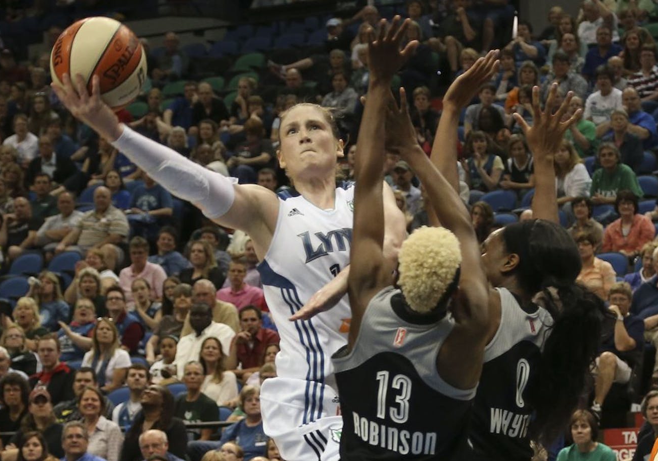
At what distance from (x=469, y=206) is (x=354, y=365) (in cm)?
793

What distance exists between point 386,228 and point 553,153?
90cm

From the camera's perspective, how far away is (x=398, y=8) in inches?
705

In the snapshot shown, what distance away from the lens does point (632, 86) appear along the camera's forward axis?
1379 cm

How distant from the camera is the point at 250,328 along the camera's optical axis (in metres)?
10.9

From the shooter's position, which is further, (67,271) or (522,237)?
(67,271)

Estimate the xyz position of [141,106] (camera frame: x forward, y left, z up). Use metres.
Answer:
(17.92, 2.74, 1.81)

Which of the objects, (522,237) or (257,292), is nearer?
(522,237)

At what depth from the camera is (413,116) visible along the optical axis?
45.8ft

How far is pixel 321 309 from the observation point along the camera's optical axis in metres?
3.89

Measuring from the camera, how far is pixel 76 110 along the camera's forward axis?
13.6 ft

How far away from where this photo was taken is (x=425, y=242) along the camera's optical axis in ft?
11.6

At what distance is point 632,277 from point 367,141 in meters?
7.21

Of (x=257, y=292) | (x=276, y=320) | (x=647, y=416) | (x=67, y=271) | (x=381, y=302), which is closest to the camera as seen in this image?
(x=381, y=302)

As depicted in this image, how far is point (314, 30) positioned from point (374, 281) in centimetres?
1590

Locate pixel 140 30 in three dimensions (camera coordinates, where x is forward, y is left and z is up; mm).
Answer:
(21197, 3263, 3450)

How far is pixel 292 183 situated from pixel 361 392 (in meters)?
1.49

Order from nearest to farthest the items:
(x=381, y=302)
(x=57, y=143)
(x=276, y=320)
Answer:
1. (x=381, y=302)
2. (x=276, y=320)
3. (x=57, y=143)

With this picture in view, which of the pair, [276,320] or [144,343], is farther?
[144,343]

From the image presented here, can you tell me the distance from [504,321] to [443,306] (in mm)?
482

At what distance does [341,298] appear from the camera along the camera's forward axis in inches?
164

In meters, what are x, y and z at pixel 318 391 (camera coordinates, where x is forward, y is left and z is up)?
(4.43, 0.04, -0.58)

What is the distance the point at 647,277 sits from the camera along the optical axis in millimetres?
10414
